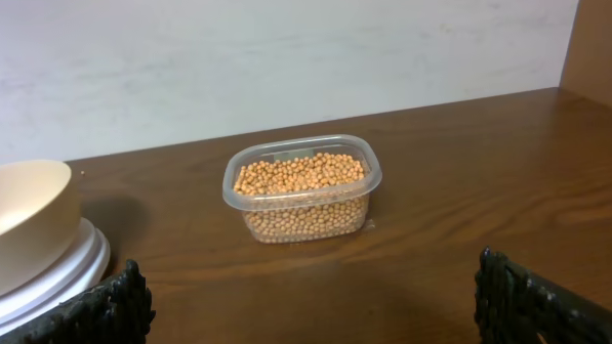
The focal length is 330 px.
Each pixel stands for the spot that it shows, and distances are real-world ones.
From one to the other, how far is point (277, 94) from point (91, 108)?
31.7 centimetres

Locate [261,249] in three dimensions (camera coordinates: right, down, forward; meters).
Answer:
(-0.047, 0.082, 0.351)

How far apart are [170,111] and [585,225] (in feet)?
1.949

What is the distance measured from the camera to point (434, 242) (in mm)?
333

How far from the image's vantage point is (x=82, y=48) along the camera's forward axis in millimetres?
513

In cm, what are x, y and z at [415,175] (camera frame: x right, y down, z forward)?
(14.4, 0.5, 43.8)

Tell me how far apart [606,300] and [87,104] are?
0.708m

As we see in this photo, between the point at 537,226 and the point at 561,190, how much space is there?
0.079 m

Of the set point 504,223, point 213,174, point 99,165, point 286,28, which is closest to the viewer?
point 504,223

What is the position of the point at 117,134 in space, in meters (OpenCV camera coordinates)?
(-0.337, -0.067, 0.588)

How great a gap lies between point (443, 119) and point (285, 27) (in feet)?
1.011

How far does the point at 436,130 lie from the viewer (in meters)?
0.542

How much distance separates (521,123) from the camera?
21.01 inches

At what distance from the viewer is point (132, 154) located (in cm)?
59.9

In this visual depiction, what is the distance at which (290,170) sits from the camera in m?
0.367

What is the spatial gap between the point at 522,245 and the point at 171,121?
546mm

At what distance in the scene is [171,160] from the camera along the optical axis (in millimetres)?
556

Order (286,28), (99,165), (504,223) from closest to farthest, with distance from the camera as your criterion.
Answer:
1. (504,223)
2. (286,28)
3. (99,165)

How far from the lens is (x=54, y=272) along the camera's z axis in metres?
0.299

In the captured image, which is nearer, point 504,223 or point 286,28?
point 504,223

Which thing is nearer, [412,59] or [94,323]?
[94,323]

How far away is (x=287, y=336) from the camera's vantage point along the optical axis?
0.265 metres

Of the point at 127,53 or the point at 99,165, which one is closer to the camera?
the point at 127,53
